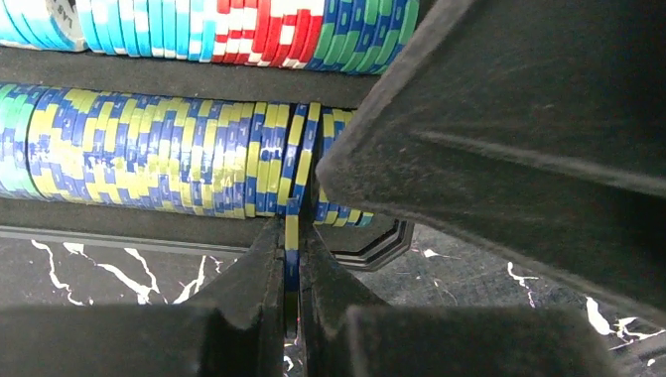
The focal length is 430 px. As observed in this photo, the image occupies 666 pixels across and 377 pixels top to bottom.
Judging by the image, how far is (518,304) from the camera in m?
0.229

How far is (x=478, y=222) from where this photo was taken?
8.5 centimetres

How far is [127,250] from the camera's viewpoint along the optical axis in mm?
208

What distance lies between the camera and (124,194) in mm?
128

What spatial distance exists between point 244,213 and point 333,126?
39 mm

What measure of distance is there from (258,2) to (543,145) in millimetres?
79

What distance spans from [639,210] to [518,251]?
19 mm

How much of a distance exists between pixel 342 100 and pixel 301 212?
3.8 cm

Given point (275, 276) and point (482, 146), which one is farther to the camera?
point (275, 276)

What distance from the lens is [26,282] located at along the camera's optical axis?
21.2cm

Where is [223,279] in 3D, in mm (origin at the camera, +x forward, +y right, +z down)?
(89, -23, 19)

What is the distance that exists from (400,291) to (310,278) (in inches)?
5.57

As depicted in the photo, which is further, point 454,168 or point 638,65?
point 454,168

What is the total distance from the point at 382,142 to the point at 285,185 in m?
0.053

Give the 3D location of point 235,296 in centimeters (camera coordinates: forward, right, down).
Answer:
(7.9, -1.8, 2.0)

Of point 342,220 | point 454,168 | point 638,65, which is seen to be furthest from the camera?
point 342,220

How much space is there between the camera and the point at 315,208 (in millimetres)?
136

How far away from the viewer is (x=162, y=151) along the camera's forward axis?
12.3 centimetres

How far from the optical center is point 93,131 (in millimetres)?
122

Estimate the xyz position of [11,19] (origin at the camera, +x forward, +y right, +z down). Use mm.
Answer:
(108, -88, -46)

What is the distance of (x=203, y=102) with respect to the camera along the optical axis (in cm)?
13.1

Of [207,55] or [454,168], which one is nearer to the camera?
[454,168]

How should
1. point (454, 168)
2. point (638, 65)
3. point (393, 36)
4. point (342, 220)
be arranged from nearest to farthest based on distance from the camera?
point (638, 65) → point (454, 168) → point (393, 36) → point (342, 220)
